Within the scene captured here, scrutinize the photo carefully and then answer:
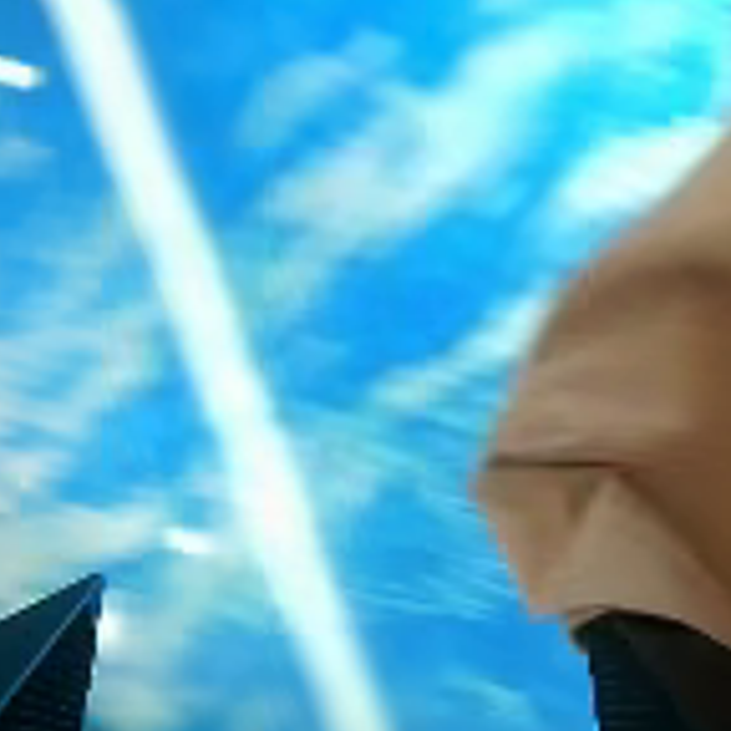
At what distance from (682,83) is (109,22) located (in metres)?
0.215

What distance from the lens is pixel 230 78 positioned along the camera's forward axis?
38.7 cm

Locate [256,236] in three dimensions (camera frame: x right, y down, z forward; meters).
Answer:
(-0.035, -0.041, 0.388)

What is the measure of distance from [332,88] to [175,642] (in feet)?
0.690

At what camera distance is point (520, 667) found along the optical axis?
34.8 cm

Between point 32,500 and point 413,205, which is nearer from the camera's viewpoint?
point 413,205

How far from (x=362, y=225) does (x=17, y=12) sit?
18.5 centimetres

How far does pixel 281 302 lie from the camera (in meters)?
0.385

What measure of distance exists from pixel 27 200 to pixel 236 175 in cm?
11.5

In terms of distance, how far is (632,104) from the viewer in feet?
0.984

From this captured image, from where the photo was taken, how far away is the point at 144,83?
41.4 cm

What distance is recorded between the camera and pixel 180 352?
42.0cm

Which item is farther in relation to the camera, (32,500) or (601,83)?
(32,500)

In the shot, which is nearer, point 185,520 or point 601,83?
point 601,83

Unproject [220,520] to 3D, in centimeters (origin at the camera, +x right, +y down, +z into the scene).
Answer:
(-5.0, 5.3, 41.7)

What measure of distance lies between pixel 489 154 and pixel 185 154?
122mm

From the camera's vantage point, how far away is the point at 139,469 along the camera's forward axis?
1.454ft

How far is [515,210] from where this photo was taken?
32.5cm

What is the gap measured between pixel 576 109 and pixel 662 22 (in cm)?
2.9

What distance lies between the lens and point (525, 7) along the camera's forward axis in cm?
31.5

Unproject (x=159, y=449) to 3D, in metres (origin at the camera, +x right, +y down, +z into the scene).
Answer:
(-0.074, 0.030, 0.434)
